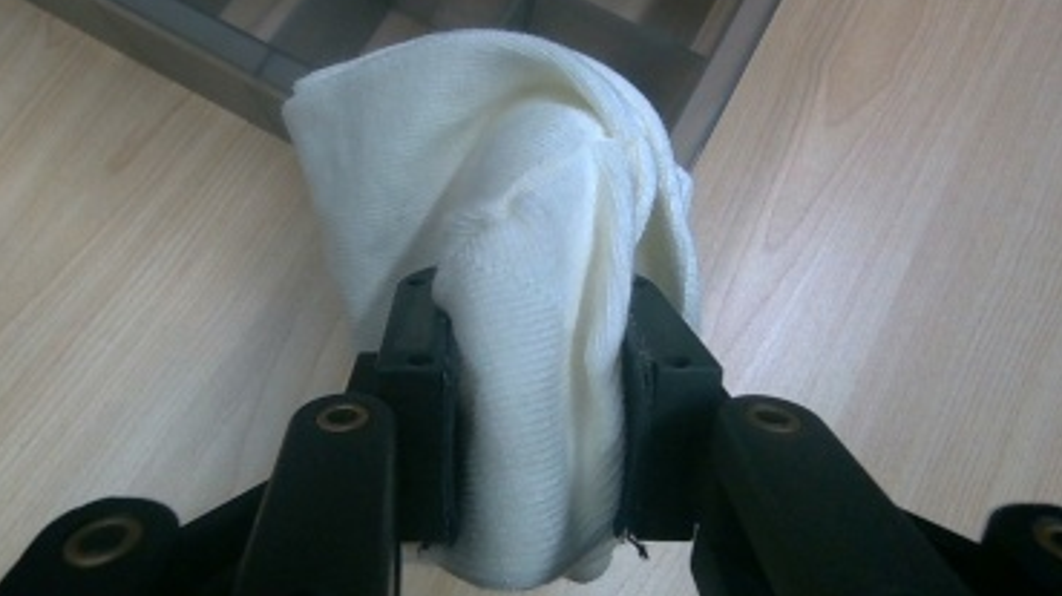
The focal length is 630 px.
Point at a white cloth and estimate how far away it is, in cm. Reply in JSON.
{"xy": [490, 168], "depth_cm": 9.3}
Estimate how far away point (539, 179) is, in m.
0.086
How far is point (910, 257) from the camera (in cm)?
22.4
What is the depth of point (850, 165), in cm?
23.2
